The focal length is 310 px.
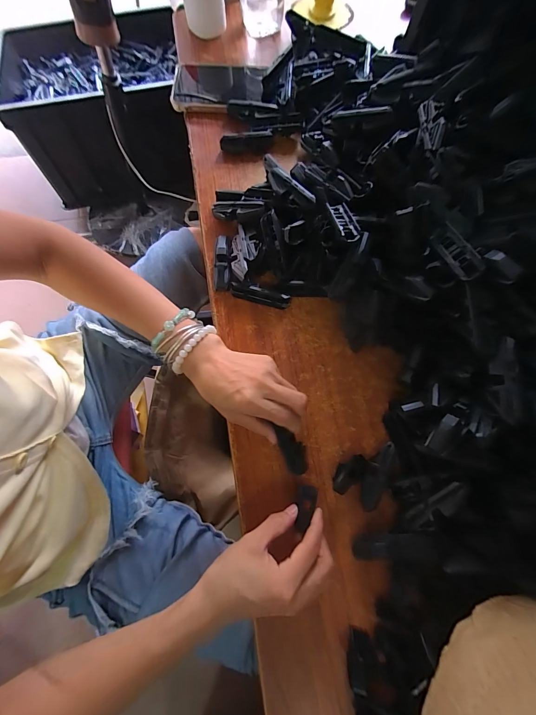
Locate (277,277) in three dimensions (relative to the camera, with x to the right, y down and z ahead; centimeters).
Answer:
(1.2, -9.7, 38.3)

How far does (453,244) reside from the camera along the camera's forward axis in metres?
0.291

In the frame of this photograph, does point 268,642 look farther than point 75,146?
No

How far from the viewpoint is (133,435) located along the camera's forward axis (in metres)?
0.602

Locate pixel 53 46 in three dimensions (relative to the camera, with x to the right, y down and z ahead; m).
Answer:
(-0.633, -0.915, 0.922)

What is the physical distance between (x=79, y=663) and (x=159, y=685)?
744 mm

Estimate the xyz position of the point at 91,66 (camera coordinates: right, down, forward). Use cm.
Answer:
(-52.3, -86.0, 92.6)

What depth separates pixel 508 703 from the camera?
20.6cm

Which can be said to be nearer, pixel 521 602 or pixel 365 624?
pixel 521 602

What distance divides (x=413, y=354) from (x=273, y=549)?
23.9 centimetres

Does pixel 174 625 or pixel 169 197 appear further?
pixel 169 197

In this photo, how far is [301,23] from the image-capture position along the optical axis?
1.506ft

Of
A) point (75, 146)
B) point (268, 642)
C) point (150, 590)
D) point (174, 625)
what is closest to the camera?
point (174, 625)

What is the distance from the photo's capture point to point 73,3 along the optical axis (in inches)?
20.46

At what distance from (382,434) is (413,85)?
0.393 meters

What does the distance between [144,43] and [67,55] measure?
0.761 feet

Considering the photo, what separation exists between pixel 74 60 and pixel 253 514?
1.352 meters

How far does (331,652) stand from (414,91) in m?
0.588

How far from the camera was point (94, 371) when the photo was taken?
45.8 centimetres

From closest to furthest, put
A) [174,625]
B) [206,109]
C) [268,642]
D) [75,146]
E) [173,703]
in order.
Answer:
1. [174,625]
2. [268,642]
3. [206,109]
4. [173,703]
5. [75,146]

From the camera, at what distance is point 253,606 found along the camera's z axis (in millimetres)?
256

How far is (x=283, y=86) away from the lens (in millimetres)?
437

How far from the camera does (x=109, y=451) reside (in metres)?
0.464
